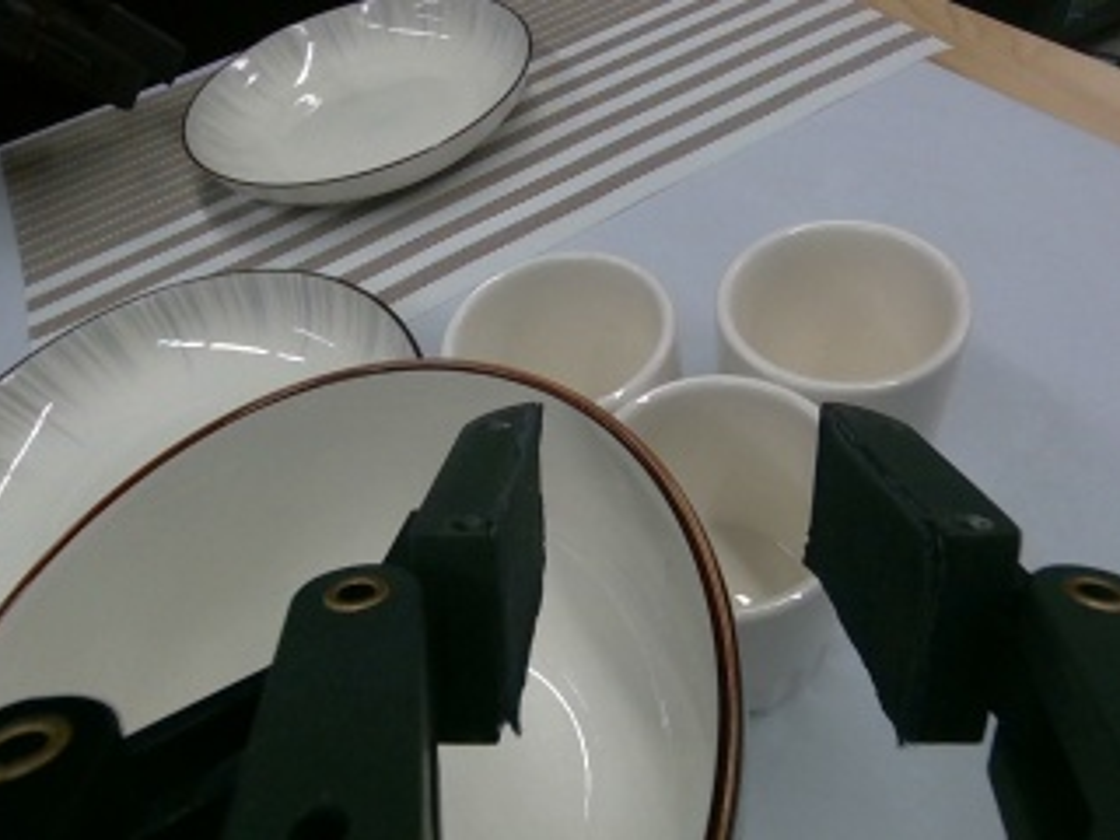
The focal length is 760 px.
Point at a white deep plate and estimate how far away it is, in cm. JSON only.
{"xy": [369, 96], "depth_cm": 42.9}
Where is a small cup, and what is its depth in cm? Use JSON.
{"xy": [572, 320], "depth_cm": 23.3}
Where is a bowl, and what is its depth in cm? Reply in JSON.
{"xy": [271, 502], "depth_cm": 14.0}
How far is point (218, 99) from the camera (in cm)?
40.3
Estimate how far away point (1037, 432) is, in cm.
24.1
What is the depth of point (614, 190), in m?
0.348
